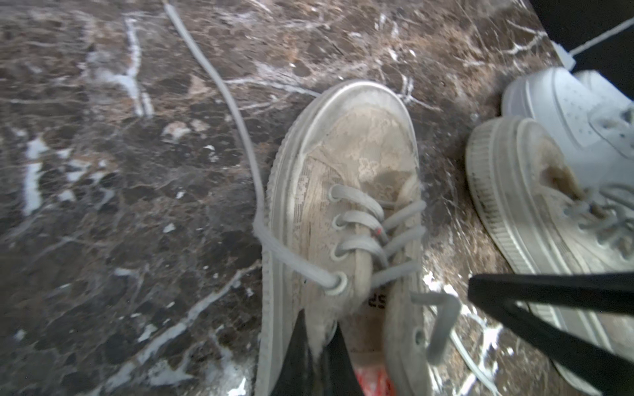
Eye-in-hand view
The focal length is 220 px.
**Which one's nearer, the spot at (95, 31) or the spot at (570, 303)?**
The spot at (570, 303).

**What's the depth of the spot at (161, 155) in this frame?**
5.5in.

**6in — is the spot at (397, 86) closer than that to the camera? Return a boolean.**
False

